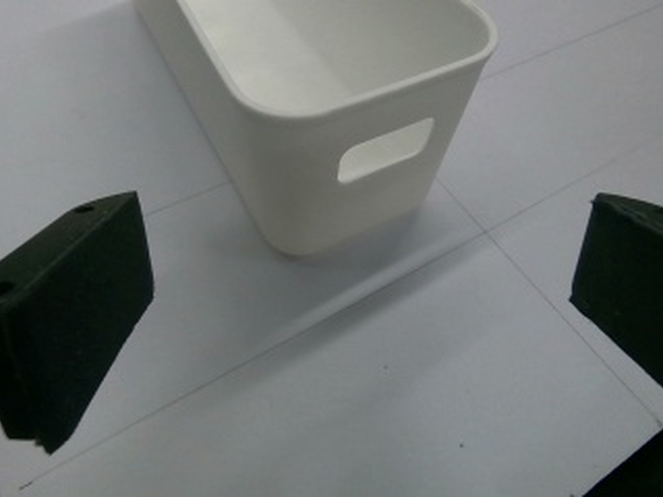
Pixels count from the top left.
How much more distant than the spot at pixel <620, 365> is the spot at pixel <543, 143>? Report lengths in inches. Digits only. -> 2.7
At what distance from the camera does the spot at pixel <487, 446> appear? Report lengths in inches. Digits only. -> 6.7
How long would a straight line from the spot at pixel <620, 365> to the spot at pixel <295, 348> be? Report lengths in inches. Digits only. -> 5.4
